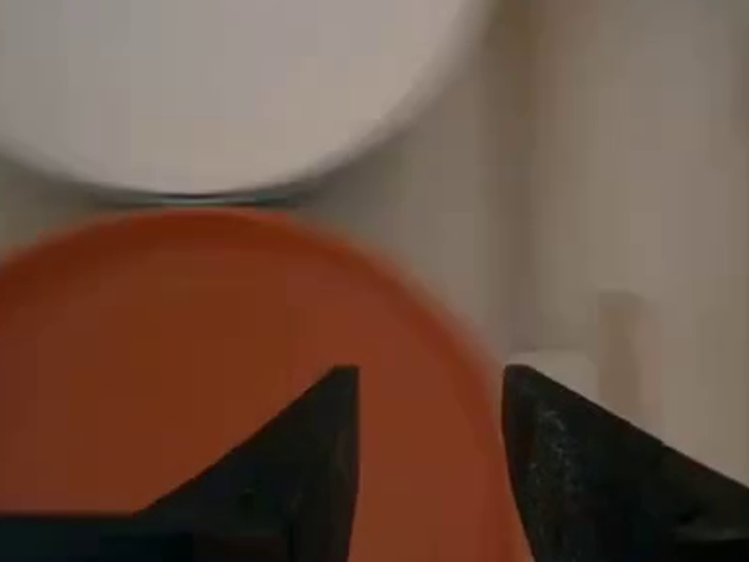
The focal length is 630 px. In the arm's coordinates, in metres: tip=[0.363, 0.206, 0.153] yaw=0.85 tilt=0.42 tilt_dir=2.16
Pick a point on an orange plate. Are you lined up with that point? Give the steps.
Orange plate: pixel (129, 391)
Going straight down, the gripper lands at: (379, 362)
Offset right in the image ≈ -0.084 m
Offset up in the image ≈ -0.009 m
Image right, in the arm's axes = (cos(yaw), sin(yaw)) = (cos(0.85), sin(0.85)) = (0.660, 0.751)
Image up, in the arm's axes = (-sin(yaw), cos(yaw)) = (-0.751, 0.660)
Move = offset right × image right + offset up × image up = -0.084 × (0.660, 0.751) + (-0.009) × (-0.751, 0.660) = (-0.049, -0.069) m
New position = tip + move = (0.363, 0.206) + (-0.049, -0.069) = (0.314, 0.137) m
Distance to move = √((-0.049)² + (-0.069)²) = 0.085 m
Lined up (within 0.02 m)? 0.085 ≥ 0.02, so no
